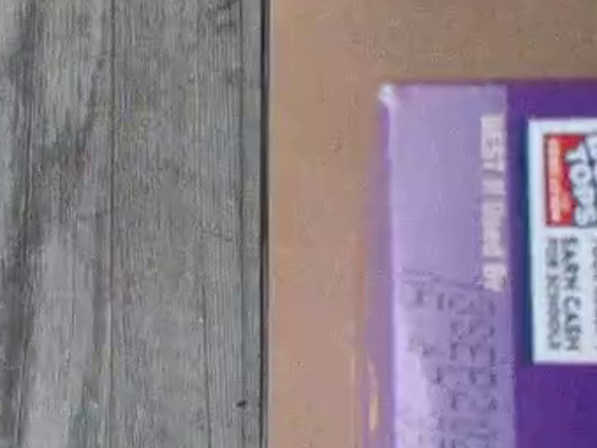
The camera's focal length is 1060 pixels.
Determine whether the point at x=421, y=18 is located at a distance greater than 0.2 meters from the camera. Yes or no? yes
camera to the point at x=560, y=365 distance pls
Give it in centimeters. approx. 10.7 centimeters
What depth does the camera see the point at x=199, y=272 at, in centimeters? approx. 38.3 centimeters
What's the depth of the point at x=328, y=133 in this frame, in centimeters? approx. 31.2 centimeters
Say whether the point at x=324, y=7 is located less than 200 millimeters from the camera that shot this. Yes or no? no
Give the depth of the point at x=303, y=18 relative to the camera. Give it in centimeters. approx. 31.3 centimeters
